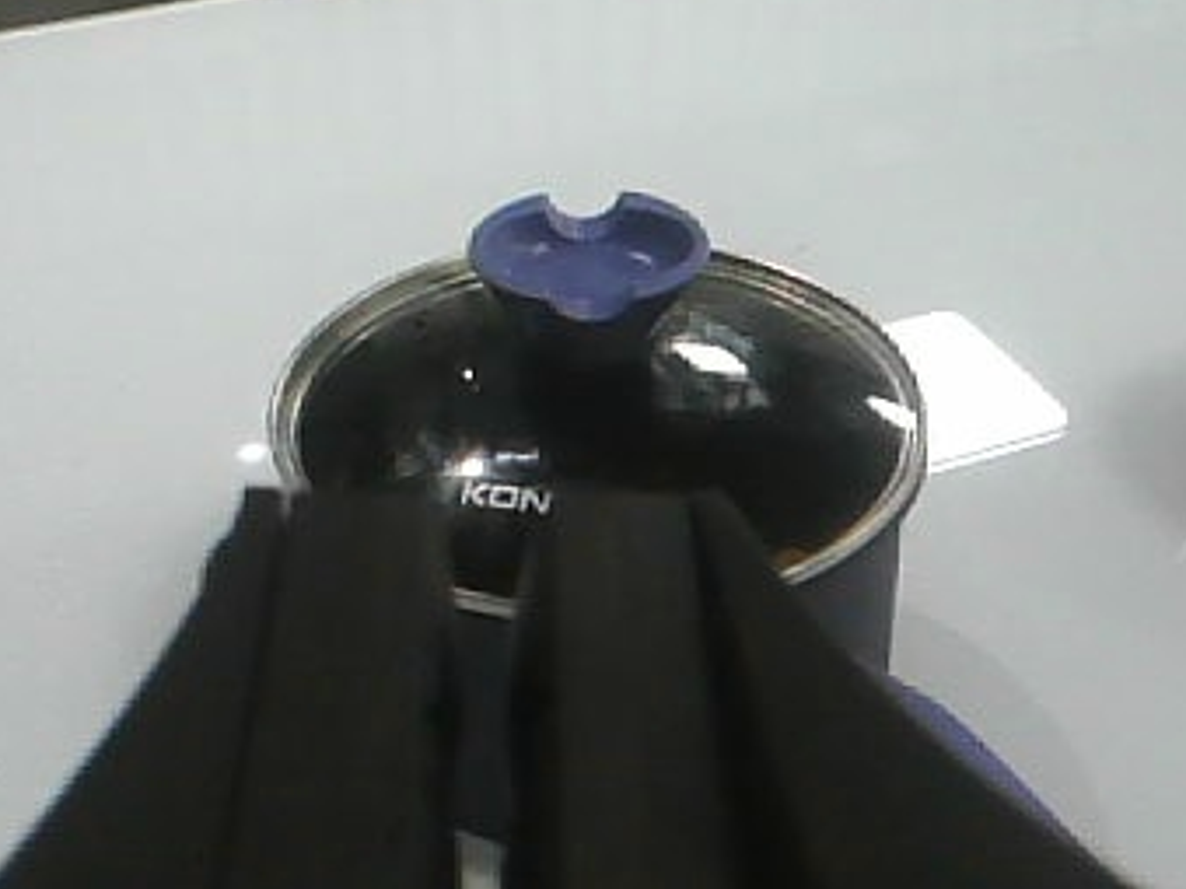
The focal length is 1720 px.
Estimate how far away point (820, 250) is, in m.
0.687
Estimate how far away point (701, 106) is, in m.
0.807
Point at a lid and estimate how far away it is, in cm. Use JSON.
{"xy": [603, 351], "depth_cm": 42.3}
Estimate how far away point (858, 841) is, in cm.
8.1
